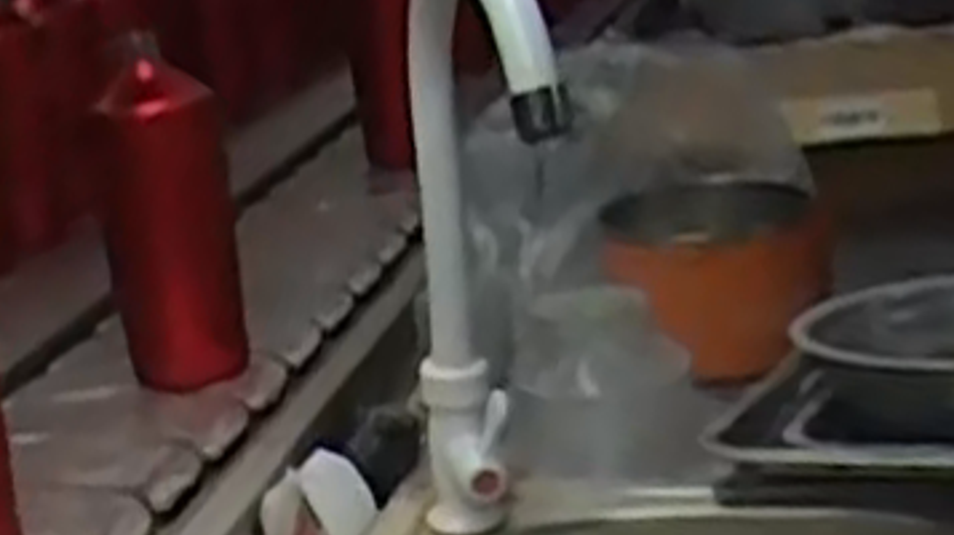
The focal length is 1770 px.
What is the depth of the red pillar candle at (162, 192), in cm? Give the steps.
Endpoints: (144, 35), (189, 392)
True size ~ 23.0 cm
Size in the image = sqrt((189 - 144)**2 + (392 - 35)**2) = 360 px
Distance from the camera = focal length * true size / size in the image = 1770 * 23.0 / 360 = 113.1 cm
